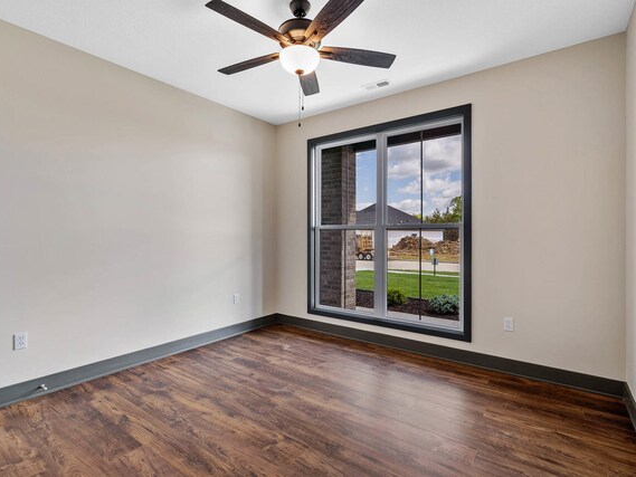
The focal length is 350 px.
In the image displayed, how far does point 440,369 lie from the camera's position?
10.4ft

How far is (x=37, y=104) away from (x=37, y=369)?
6.53ft

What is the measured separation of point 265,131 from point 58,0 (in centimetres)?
261

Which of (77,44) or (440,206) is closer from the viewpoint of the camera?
(77,44)

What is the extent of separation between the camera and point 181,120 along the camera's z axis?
3613 mm

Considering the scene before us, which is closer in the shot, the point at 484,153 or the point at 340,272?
the point at 484,153

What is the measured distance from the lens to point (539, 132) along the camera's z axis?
291cm

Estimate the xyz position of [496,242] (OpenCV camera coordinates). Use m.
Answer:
(1.59, 0.04, 3.12)

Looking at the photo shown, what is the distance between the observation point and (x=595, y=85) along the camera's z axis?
2.70 m

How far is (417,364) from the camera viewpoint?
327 cm

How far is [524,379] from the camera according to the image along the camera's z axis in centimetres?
294

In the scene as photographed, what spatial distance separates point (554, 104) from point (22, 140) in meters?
4.10

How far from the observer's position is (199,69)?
10.4ft

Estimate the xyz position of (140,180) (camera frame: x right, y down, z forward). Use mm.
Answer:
(-1666, -544, 3250)

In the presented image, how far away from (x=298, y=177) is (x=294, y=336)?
2023 millimetres

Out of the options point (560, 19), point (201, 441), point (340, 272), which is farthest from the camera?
point (340, 272)

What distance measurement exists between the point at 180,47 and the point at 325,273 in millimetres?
2903

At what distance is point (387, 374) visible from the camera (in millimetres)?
3025

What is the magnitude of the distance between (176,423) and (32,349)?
1.31 metres

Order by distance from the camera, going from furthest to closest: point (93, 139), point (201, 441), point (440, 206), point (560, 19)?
point (440, 206)
point (93, 139)
point (560, 19)
point (201, 441)

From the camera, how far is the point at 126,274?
124 inches

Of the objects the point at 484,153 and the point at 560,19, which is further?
the point at 484,153

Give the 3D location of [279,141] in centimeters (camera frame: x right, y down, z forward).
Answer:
(-53, -134, 479)
